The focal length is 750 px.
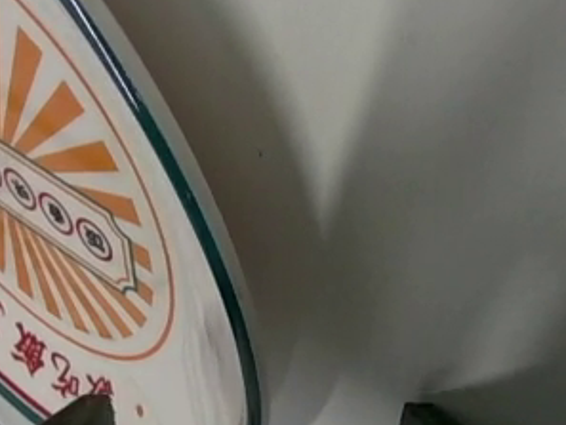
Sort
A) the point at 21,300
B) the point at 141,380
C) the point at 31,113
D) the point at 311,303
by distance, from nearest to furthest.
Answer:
the point at 311,303 < the point at 31,113 < the point at 141,380 < the point at 21,300

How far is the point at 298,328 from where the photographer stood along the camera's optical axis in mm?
154

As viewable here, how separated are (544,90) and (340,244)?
0.049 meters

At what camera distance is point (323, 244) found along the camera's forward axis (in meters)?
0.134

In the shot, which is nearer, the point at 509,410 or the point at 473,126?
the point at 473,126

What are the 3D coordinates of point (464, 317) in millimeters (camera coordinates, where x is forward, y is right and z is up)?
(120, 29, -17)

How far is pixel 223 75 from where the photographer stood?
0.127m

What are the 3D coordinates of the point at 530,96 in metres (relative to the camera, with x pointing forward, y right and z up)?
(0.093, 0.030, 0.014)

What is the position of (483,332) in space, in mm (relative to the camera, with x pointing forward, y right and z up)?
(119, 32, -19)

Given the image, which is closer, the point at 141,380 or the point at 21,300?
the point at 141,380

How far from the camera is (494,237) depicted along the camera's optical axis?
0.108 metres

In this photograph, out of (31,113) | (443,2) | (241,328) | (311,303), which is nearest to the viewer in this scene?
(443,2)

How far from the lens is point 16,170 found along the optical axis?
0.618ft

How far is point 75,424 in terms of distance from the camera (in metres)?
0.122

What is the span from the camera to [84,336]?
0.222 m

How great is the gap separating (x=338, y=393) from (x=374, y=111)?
7.0cm

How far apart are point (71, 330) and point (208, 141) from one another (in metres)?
0.112

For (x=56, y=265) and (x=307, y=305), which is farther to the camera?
(x=56, y=265)

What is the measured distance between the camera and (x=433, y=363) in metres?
0.132

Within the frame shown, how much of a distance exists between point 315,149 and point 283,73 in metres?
0.013

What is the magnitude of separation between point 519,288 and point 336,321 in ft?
0.140

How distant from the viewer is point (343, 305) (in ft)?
0.457

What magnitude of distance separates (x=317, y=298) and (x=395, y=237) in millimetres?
28
